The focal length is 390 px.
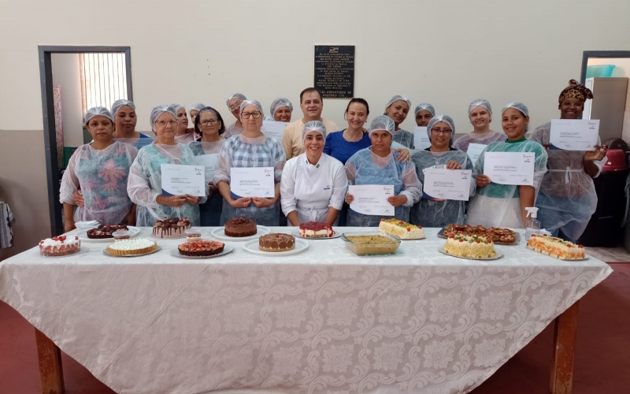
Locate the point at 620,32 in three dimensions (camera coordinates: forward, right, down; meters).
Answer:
(5.53, 4.29, -2.30)

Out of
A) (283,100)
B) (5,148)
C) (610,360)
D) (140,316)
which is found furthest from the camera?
(5,148)

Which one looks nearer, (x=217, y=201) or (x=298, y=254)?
(x=298, y=254)

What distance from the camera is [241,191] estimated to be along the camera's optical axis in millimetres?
3381

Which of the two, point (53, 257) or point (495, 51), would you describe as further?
point (495, 51)

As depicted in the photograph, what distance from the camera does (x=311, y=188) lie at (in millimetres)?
3398

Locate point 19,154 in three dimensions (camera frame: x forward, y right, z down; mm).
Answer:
(5758, -4322, -627)

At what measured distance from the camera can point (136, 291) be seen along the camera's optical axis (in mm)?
2303

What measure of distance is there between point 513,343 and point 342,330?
1.03m

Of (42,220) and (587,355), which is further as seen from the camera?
(42,220)

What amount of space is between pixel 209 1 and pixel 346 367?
5169 mm

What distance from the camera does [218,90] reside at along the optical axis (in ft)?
18.7

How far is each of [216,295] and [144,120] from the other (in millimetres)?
4296

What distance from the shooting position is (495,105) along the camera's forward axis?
5.71 metres

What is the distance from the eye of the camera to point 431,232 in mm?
3078

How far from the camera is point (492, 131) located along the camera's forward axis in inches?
168

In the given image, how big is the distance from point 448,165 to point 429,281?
4.74 ft

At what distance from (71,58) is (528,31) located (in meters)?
9.90

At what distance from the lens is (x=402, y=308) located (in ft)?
7.64

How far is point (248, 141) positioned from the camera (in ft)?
11.8

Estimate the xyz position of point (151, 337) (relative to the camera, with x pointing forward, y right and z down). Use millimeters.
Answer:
(2340, -971, 835)

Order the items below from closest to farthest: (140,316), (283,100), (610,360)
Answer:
(140,316) < (610,360) < (283,100)

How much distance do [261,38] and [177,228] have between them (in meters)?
3.67
